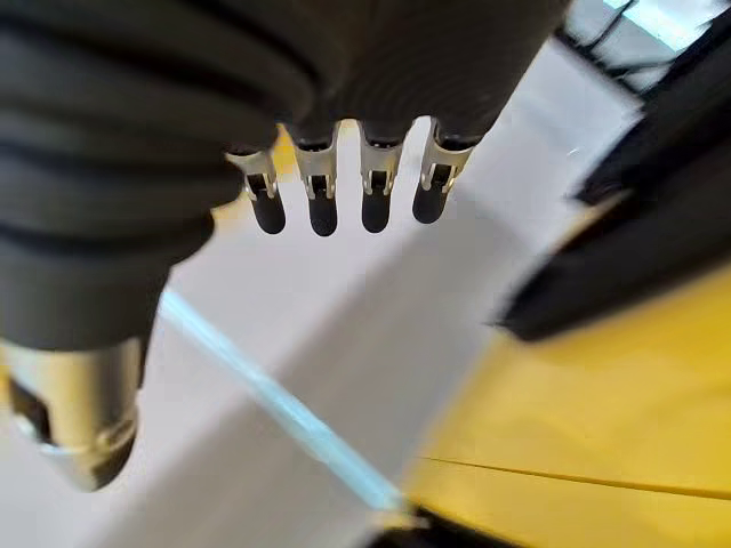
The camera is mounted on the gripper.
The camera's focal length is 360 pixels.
### Which object, the point at (221, 195) or the point at (380, 207), has more distance to the camera? Return JSON.
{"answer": "point at (380, 207)"}

### The point at (221, 195) and the point at (504, 80): distance? I need it in metres. Return JSON.
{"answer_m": 0.063}

### Order the point at (504, 80) and the point at (320, 228) by distance to the camera: which is closest? Return JSON.
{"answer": "point at (504, 80)"}

